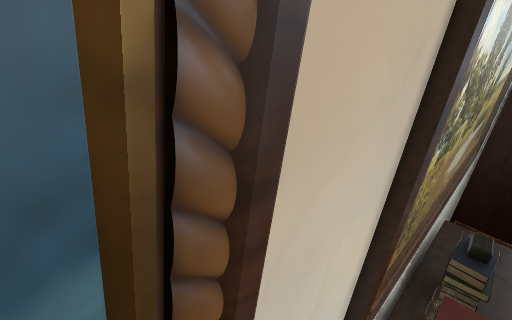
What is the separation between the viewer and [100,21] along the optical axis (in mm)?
84

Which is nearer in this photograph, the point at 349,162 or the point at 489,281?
the point at 349,162

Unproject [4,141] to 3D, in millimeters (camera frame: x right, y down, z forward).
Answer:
(-56, -4, 80)

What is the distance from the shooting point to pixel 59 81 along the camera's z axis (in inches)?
3.33

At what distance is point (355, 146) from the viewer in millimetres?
340

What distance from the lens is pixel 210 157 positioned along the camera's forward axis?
0.124 metres

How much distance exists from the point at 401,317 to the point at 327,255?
1.258 m

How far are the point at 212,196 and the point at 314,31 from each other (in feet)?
0.401

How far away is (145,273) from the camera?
0.417 feet

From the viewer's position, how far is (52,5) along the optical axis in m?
0.077

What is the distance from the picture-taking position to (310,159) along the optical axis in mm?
268

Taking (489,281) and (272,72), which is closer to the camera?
(272,72)

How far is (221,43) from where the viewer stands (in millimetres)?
110

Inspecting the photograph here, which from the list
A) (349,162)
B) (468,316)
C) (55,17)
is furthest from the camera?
(468,316)

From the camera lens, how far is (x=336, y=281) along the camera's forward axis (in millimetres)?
505

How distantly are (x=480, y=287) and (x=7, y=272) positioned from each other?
1.653m

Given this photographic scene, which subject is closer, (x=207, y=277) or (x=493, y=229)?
(x=207, y=277)

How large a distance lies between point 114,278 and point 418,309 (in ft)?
5.414

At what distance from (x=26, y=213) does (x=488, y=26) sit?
26.18 inches

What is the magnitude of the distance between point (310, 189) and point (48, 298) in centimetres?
21.5

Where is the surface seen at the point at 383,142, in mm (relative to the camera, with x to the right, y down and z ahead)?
(147, -20, 413)

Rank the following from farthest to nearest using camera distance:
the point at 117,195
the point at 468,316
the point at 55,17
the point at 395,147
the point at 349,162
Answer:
1. the point at 468,316
2. the point at 395,147
3. the point at 349,162
4. the point at 117,195
5. the point at 55,17

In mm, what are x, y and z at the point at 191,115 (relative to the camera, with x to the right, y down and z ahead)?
(-20, -14, 111)
